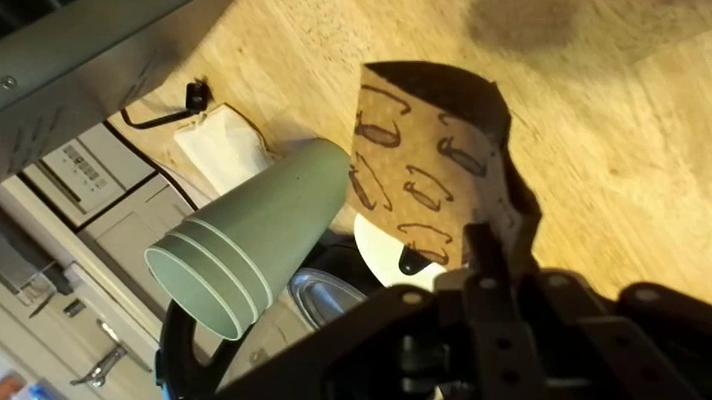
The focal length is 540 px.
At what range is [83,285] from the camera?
182.8cm

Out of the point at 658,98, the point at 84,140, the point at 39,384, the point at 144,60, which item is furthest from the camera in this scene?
the point at 39,384

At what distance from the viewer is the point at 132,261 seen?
1672 millimetres

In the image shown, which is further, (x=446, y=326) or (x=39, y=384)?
(x=39, y=384)

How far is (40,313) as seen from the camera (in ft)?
6.78

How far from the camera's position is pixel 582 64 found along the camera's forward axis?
279mm

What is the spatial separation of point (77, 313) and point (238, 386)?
7.525 feet

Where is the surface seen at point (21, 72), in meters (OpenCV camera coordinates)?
(-0.158, -0.061, 0.270)

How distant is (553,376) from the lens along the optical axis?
107 millimetres

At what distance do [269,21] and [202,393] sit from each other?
302 millimetres

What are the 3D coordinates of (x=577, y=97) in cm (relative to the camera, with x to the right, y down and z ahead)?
(12.3, -5.7, 29.3)

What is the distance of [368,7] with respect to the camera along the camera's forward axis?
0.35 metres

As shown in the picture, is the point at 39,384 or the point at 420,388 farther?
the point at 39,384

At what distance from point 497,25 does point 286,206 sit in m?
0.21

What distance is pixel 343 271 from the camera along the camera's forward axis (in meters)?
0.51

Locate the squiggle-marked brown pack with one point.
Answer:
(428, 160)

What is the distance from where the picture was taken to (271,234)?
1.318ft

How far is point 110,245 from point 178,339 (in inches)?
51.60
